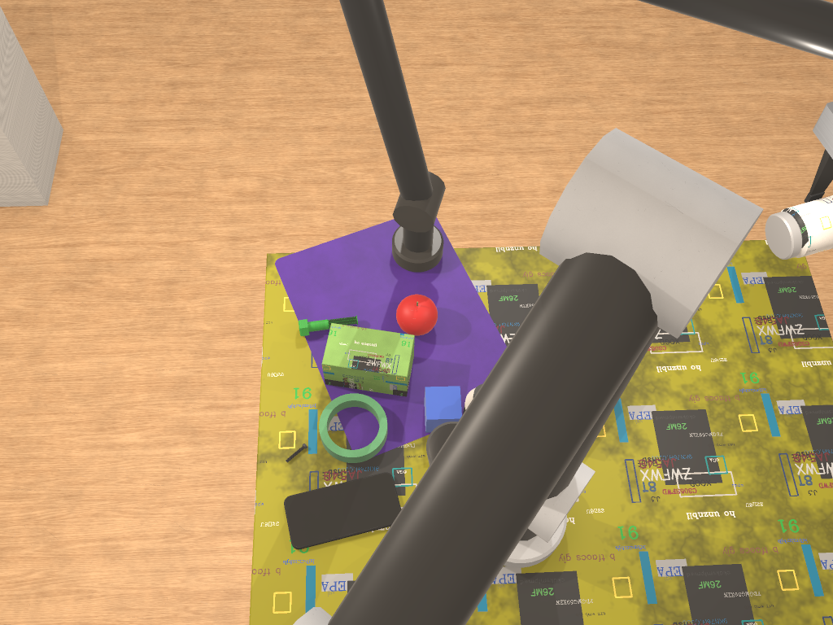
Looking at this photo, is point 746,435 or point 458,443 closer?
point 458,443

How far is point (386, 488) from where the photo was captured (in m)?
1.182

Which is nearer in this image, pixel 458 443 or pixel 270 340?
pixel 458 443

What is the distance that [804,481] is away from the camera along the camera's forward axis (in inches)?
47.57

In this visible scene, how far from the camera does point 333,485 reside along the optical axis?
3.882ft

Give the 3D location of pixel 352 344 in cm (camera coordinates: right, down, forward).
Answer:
(-9.3, 4.7, 122.0)

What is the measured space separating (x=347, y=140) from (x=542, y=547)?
70.18 inches

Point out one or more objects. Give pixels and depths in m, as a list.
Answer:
- jar (801, 229): 1.037 m
- block (442, 406): 1.198 m

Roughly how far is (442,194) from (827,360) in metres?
0.651

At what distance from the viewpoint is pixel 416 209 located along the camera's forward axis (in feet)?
4.021

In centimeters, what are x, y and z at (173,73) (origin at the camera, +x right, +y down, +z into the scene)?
(-79.7, -78.4, 276.0)

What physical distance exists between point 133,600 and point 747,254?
1533 mm

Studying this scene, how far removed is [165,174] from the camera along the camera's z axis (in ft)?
8.391

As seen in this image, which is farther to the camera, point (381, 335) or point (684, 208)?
point (381, 335)

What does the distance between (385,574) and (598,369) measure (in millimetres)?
193

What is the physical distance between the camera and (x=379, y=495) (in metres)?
1.177

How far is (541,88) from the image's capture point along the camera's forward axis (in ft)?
9.063

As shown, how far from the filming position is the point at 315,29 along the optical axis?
9.425ft
